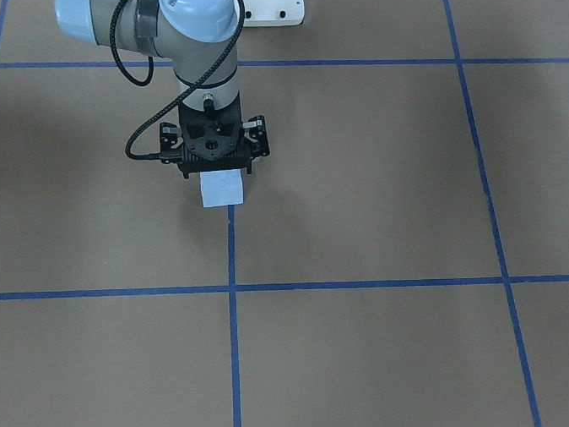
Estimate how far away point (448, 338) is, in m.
0.817
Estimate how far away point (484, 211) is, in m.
0.903
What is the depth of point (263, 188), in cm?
89.7
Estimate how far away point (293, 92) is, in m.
0.978
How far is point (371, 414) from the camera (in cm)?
77.4
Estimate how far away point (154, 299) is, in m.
0.817
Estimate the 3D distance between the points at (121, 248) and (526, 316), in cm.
59.3
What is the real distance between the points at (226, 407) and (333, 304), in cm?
20.3
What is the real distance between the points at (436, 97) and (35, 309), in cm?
71.3
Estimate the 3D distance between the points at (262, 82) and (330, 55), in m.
0.136
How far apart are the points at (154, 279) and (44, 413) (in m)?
0.223
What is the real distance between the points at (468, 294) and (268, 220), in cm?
31.4
